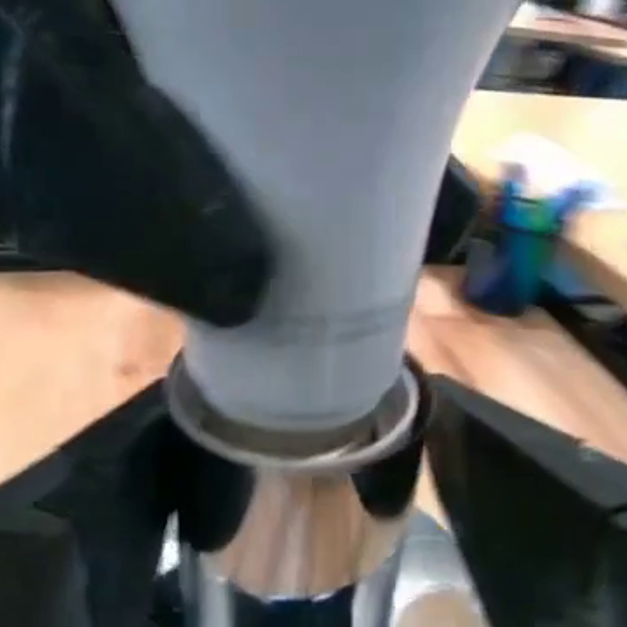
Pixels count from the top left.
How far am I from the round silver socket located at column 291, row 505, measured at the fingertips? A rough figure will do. About 3cm
